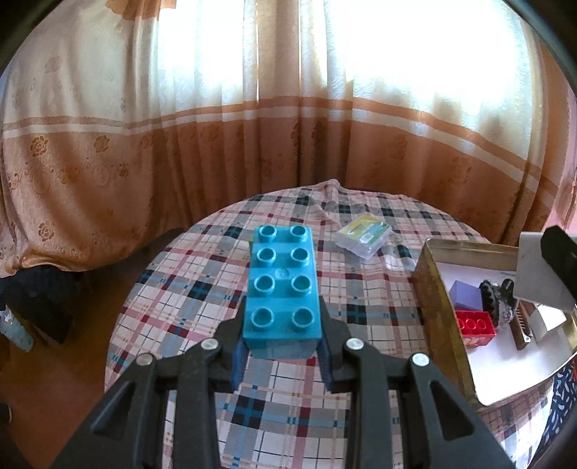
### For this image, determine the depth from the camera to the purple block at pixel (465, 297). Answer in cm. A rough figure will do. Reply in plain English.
The purple block at pixel (465, 297) appears at a camera distance of 17 centimetres.

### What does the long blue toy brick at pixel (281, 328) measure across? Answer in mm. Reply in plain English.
The breadth of the long blue toy brick at pixel (281, 328) is about 31 millimetres.

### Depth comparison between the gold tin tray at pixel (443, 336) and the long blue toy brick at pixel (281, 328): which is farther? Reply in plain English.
As for the gold tin tray at pixel (443, 336) and the long blue toy brick at pixel (281, 328), the farther away is the gold tin tray.

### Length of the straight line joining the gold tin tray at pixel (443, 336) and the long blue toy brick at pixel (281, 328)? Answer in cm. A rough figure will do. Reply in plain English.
Taking depth into account, the gold tin tray at pixel (443, 336) and the long blue toy brick at pixel (281, 328) are 16 centimetres apart.

